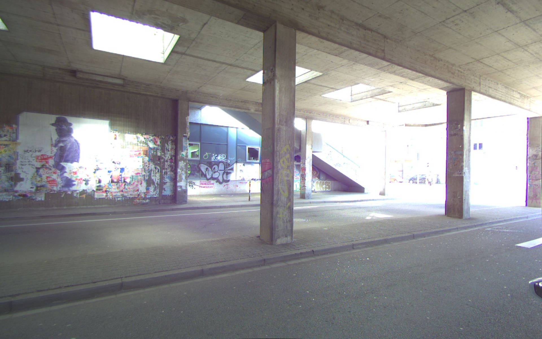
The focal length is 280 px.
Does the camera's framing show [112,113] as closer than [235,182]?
Yes

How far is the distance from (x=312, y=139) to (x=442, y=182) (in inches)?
332

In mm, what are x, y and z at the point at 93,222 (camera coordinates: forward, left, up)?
(7874, 5082, -1381)

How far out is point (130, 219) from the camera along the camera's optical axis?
818cm

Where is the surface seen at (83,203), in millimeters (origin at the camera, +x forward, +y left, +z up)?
(10616, 7252, -1182)

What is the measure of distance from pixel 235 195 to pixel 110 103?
7.57 metres

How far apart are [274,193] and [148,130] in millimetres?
8694

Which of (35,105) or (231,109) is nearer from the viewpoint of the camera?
(35,105)

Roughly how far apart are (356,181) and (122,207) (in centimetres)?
1572

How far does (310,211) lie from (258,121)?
18.8 ft

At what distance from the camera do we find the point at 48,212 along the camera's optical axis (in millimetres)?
9116

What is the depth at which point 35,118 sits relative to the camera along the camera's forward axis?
32.3 feet

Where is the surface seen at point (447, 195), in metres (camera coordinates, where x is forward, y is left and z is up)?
(9.25, -5.79, -0.77)

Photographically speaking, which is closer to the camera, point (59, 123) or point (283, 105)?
point (283, 105)

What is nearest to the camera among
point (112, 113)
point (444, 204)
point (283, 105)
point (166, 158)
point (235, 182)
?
point (283, 105)

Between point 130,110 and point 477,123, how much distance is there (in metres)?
49.9

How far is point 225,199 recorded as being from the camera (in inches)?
550

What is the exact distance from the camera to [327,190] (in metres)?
19.8

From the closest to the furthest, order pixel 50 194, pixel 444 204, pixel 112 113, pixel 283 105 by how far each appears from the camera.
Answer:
1. pixel 283 105
2. pixel 444 204
3. pixel 50 194
4. pixel 112 113

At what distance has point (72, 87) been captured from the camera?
1045 cm

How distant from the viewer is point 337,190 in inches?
797

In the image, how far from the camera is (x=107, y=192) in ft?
36.1

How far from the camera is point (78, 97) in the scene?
1050 centimetres
